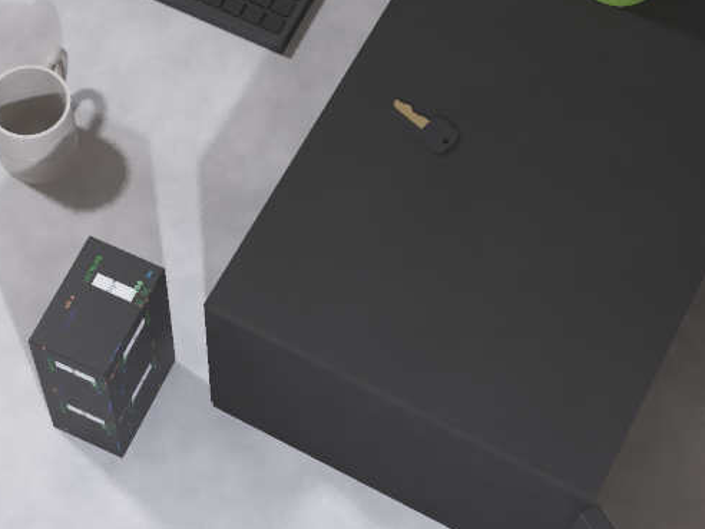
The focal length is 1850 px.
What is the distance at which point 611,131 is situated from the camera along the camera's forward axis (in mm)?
1347

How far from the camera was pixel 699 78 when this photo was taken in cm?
136.9

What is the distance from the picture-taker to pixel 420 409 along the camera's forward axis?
1.249m

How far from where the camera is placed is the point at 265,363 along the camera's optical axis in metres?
1.305

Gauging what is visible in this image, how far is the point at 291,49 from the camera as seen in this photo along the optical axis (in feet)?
5.201

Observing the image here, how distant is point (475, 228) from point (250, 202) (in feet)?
0.898

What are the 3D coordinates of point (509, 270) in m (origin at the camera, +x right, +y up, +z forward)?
(0.110, -0.004, 1.296)

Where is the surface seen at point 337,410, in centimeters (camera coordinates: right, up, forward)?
(-1.1, -10.4, 131.5)

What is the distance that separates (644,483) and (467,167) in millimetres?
296

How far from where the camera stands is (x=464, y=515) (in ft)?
4.489

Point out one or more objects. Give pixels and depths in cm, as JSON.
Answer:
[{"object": "mug", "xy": [33, 112], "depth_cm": 154.1}, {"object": "key", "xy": [430, 129], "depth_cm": 133.7}, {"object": "box", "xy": [105, 346], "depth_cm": 127.6}]

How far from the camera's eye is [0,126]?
1454mm

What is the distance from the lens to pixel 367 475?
140.1cm
